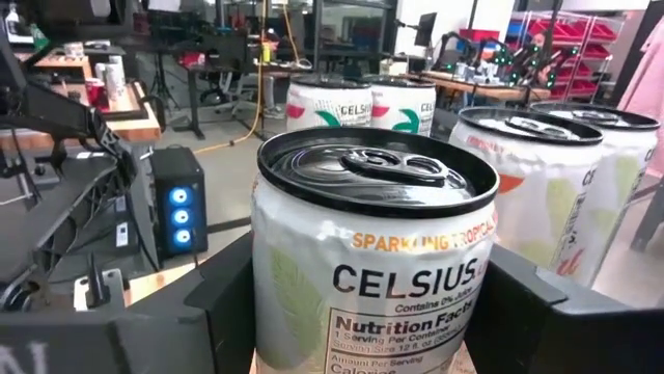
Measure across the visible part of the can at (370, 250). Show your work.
Actual size ~ 5.1 cm
Edges: (253, 250), (490, 250)
Size in pixels = 490 - 253 = 237 px
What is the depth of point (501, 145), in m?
0.123
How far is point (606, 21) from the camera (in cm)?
509.8
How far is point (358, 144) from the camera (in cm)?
9.3
